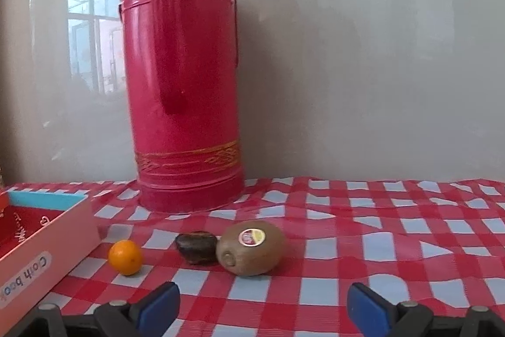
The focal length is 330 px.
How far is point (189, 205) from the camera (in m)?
0.391
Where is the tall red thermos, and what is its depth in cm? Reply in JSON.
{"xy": [183, 88], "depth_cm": 33.2}
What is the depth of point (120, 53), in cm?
47.6
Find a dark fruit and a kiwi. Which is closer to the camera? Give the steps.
Dark fruit: pixel (197, 248), depth ≈ 28.2 cm
Kiwi: pixel (250, 248), depth ≈ 25.3 cm
Depths: 25.3 < 28.2
Answer: kiwi
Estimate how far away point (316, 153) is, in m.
0.495
